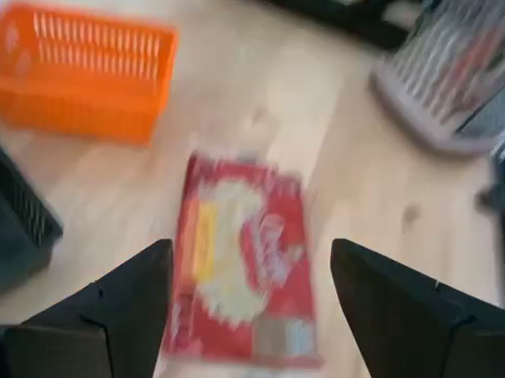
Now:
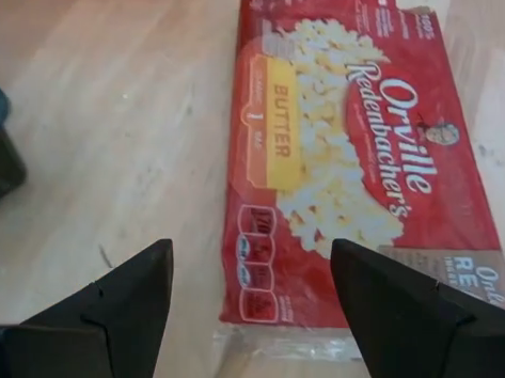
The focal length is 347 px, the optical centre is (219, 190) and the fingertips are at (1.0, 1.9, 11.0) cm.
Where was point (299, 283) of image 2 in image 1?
[205, 333]
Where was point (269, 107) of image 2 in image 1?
[198, 232]
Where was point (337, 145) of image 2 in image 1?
[233, 257]
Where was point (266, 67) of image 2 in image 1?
[198, 207]
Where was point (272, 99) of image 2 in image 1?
[200, 228]
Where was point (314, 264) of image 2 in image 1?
[216, 322]
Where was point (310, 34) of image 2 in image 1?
[226, 188]
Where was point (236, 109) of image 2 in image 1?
[179, 232]
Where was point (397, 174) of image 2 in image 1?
[266, 275]
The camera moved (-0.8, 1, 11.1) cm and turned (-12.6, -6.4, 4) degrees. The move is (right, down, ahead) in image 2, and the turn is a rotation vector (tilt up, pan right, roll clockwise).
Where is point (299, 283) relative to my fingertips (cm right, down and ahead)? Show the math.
In image 1: (205, 333)
Lens distortion: small
Corrected for the turn = (205, 333) rotated by (12.6, 6.4, -4) degrees = (250, 249)
Disparity in x = 250 - 299 = -49 px
Pixels from centre = 250 - 219 = 31 px
Depth = (focal length * move right - pixels from centre * move ahead) / disparity = (347 * (-0.8) - 31 * 11.1) / (-49) = (-277.6 - 344.1) / (-49) = -621.7 / (-49) = 12.7 cm
Right of the camera = (x - centre x) * depth / focal length = (299 - 219) * 12.7 / 347 = 2.9 cm
Down from the camera = (y - centre y) * depth / focal length = (283 - 190) * 12.7 / 347 = 3.4 cm
From the fingertips = (right, down, depth) - fingertips = (2.9, 3.4, 12.7) - (1.0, 1.9, 11.0) = (1.9, 1.5, 1.7) cm
Between the fingers? no
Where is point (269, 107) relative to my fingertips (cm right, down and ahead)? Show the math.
In image 1: (198, 232)
Lens distortion: small
Corrected for the turn = (198, 232) rotated by (12.6, 6.4, -4) degrees = (237, 155)
Disparity in y = 155 - 107 = 48 px
Pixels from centre = 155 - 190 = -35 px
Depth = (focal length * move down - pixels from centre * move ahead) / disparity = (347 * 1 - (-35) * 11.1) / 48 = (347 - (-388.5)) / 48 = 735.5 / 48 = 15.3 cm
Right of the camera = (x - centre x) * depth / focal length = (269 - 219) * 15.3 / 347 = 2.2 cm
Down from the camera = (y - centre y) * depth / focal length = (107 - 190) * 15.3 / 347 = -3.7 cm
From the fingertips = (right, down, depth) - fingertips = (2.2, -3.7, 15.3) - (1.0, 1.9, 11.0) = (1.2, -5.6, 4.3) cm
Between the fingers? no
